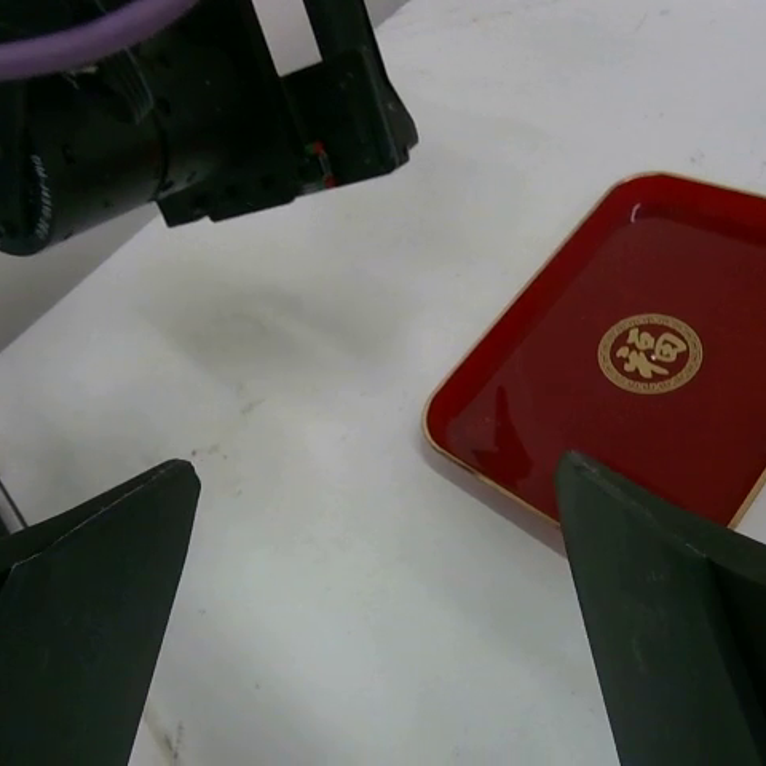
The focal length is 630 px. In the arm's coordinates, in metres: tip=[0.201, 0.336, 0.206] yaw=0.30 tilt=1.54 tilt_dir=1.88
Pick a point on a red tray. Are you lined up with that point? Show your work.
Red tray: at (674, 343)
Spot straight below the gripper: (515, 667)
Offset right in the image ~ 0.113 m
Offset up in the image ~ 0.161 m
Image right, in the arm's axes = (cos(yaw), sin(yaw)) = (cos(0.30), sin(0.30)) = (0.955, 0.296)
Image up, in the arm's axes = (-sin(yaw), cos(yaw)) = (-0.296, 0.955)
Move = offset right * image right + offset up * image up = 0.113 * (0.955, 0.296) + 0.161 * (-0.296, 0.955) = (0.060, 0.187) m
Goal = tip + move = (0.201, 0.336) + (0.060, 0.187) = (0.261, 0.523) m
Length of the move = sqrt(0.060**2 + 0.187**2) = 0.196 m
Lined up (within 0.02 m)? 0.196 >= 0.02, so no
